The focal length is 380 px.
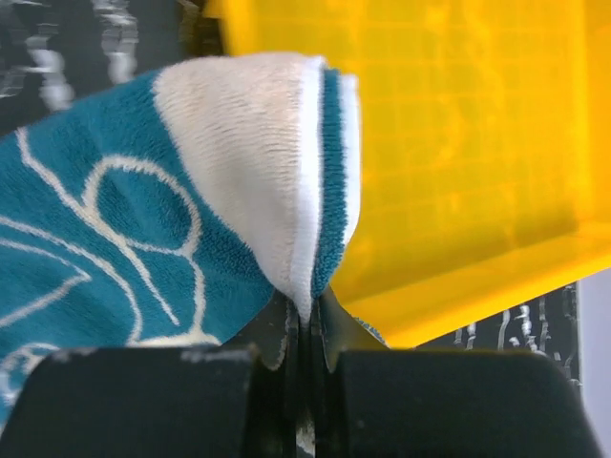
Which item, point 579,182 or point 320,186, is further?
point 579,182

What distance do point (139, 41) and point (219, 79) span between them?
117 mm

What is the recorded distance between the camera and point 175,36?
0.669 feet

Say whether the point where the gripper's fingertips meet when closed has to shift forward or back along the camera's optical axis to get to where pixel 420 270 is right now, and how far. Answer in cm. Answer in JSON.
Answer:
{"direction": "forward", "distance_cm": 13.3}

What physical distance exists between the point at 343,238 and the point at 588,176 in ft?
1.199

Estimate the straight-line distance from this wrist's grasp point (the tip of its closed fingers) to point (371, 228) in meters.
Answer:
0.123

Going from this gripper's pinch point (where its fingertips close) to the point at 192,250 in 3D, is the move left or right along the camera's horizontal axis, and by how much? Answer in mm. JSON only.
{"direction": "left", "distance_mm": 43}

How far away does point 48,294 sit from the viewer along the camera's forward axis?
16.1cm

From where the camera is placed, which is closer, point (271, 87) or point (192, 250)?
point (271, 87)

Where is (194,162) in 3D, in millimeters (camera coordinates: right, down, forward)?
(-38, -23, 124)

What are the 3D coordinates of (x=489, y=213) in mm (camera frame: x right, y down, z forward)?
(149, -16, 309)

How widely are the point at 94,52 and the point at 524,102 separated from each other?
0.322 m

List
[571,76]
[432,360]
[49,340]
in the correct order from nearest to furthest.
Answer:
[432,360], [49,340], [571,76]

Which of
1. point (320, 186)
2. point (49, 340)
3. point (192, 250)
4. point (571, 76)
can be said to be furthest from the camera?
point (571, 76)

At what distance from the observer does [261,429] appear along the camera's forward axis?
4.5 centimetres

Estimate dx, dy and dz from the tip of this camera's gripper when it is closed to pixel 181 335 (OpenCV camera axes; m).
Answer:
(-0.053, 0.025, 0.012)

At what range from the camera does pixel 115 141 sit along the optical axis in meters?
0.127

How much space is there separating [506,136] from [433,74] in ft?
0.293

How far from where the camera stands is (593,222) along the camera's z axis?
36.1cm

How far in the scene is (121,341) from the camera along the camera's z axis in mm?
168

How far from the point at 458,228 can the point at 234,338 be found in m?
0.253

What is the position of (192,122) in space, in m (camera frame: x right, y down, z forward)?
(-0.037, -0.035, 0.119)

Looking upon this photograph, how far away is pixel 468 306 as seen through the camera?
0.231m

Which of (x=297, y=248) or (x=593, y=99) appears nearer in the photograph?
(x=297, y=248)

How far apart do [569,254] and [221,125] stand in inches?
11.92

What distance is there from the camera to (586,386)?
1.308 ft

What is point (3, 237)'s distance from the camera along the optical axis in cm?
14.7
